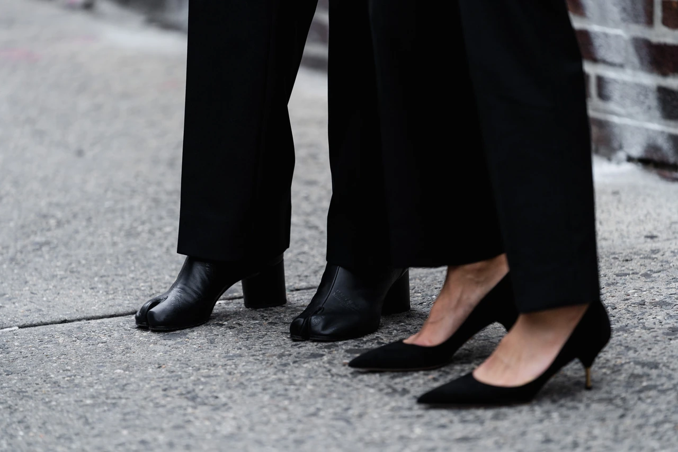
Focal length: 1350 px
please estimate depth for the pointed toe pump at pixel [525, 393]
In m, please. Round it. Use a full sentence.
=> Relative to the camera, the pointed toe pump at pixel [525, 393] sits at a depth of 1.41 meters.
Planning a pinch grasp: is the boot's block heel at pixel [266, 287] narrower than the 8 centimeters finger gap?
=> yes
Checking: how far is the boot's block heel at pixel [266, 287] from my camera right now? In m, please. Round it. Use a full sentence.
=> In this image, the depth of the boot's block heel at pixel [266, 287] is roughly 1.85 meters.
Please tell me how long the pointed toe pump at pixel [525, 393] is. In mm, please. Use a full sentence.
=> In real life, the pointed toe pump at pixel [525, 393] is about 215 millimeters long.
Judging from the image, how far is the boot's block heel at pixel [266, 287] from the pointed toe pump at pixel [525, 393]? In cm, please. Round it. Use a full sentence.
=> The 3D distance between the boot's block heel at pixel [266, 287] and the pointed toe pump at pixel [525, 393] comes to 54 centimeters.
